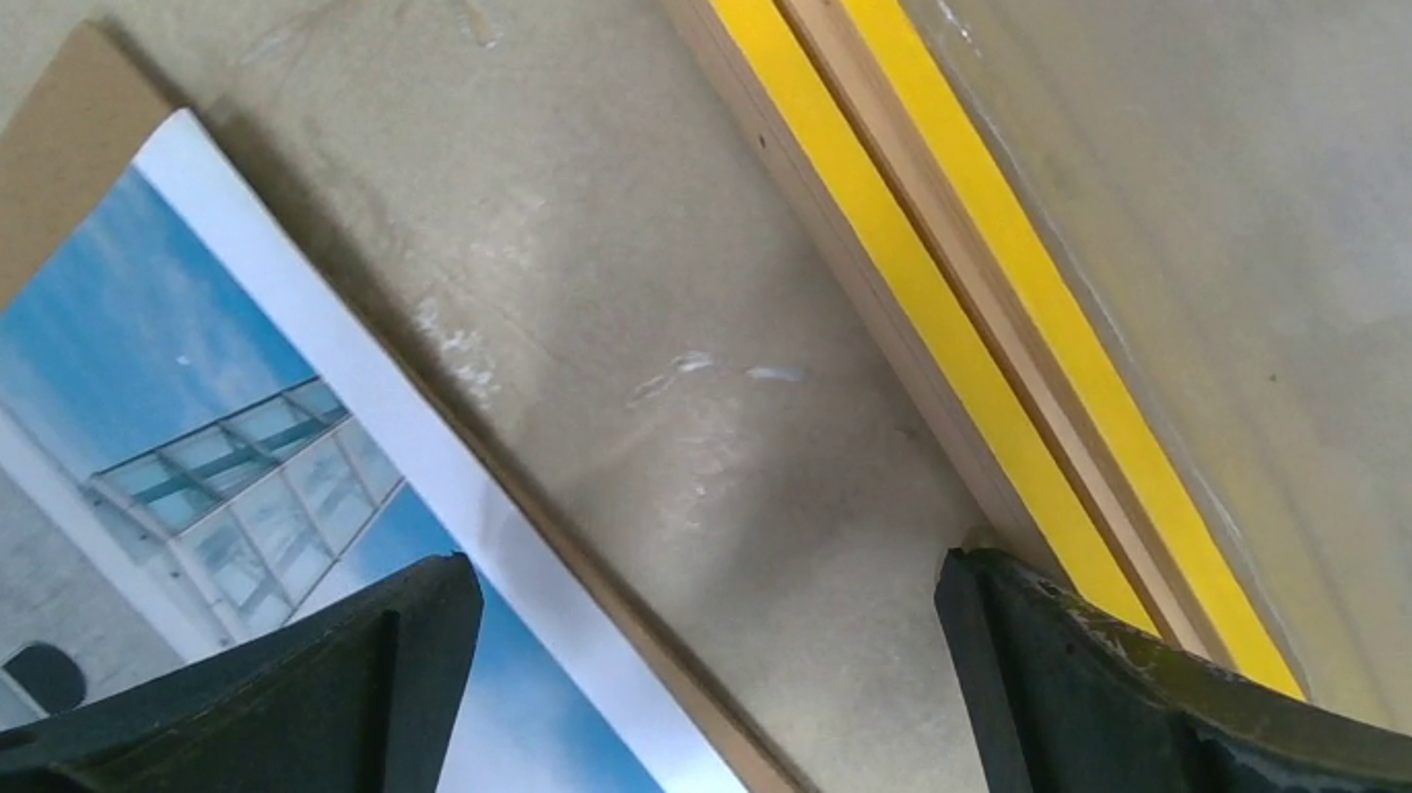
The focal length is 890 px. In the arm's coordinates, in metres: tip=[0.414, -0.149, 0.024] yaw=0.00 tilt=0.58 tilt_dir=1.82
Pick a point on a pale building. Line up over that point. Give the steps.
Pale building: pixel (21, 518)
Where the gripper would land: (727, 551)
Error right in the picture: about -0.144 m
Error up in the picture: about -0.003 m
Picture right, in the arm's axes = (cos(yaw), sin(yaw)) = (cos(0.00), sin(0.00)) = (1.000, 0.000)
Picture up, in the arm's axes = (-sin(yaw), cos(yaw)) = (0.000, 1.000)
Move = error right * picture right + error up * picture up = -0.144 * (1.000, 0.000) + (-0.003) * (0.000, 1.000) = (-0.144, -0.003) m
Target = tip + move = (0.414, -0.149) + (-0.144, -0.003) = (0.270, -0.152) m
Length of the move = sqrt((-0.144)^2 + (-0.003)^2) = 0.144 m
Lined up already (within 0.02 m)? 0.144 >= 0.02, so no
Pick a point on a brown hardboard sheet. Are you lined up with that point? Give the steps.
Brown hardboard sheet: pixel (1, 188)
Where the gripper would land: (727, 551)
Error right in the picture: about -0.130 m
Error up in the picture: about 0.061 m
Picture right, in the arm's axes = (cos(yaw), sin(yaw)) = (cos(0.00), sin(0.00)) = (1.000, 0.000)
Picture up, in the arm's axes = (-sin(yaw), cos(yaw)) = (0.000, 1.000)
Move = error right * picture right + error up * picture up = -0.130 * (1.000, 0.000) + 0.061 * (0.000, 1.000) = (-0.130, 0.061) m
Target = tip + move = (0.414, -0.149) + (-0.130, 0.061) = (0.284, -0.088) m
Length of the move = sqrt((-0.130)^2 + 0.061^2) = 0.144 m
Lined up (within 0.02 m)? 0.144 >= 0.02, so no
